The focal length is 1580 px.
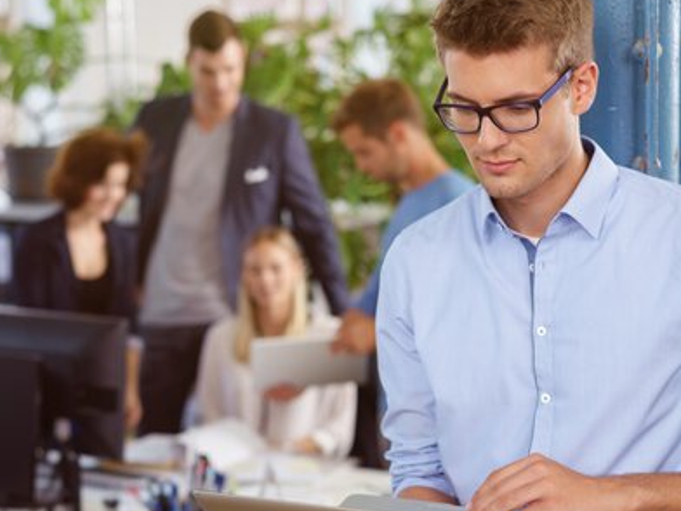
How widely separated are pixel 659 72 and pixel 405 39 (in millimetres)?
4028

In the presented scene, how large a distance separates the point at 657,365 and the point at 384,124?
230cm

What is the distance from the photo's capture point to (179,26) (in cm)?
956

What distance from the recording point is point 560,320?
1759 millimetres

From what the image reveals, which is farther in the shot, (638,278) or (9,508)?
(9,508)

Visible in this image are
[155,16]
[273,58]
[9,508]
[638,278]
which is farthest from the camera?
[155,16]

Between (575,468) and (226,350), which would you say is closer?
(575,468)

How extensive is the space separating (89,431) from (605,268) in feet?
6.05

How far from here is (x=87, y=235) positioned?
4397 mm

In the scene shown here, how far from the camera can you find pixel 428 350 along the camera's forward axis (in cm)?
183

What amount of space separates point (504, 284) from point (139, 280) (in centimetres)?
296

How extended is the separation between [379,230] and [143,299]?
1777mm

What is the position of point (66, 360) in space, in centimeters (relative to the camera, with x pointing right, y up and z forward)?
(-59, -23, 337)

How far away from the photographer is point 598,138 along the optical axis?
6.98 feet

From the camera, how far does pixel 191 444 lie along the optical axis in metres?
3.65

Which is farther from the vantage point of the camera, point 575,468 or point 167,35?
point 167,35

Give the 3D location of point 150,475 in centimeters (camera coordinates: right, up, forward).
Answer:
(-44, -51, 368)

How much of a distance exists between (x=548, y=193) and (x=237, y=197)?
2790 millimetres

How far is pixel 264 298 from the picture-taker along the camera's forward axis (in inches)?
163

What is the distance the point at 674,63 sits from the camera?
2112 mm

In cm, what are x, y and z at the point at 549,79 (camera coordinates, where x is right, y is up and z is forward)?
(22, 19, 168)

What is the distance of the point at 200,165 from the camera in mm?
4608

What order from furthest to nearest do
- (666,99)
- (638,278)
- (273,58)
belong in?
(273,58)
(666,99)
(638,278)
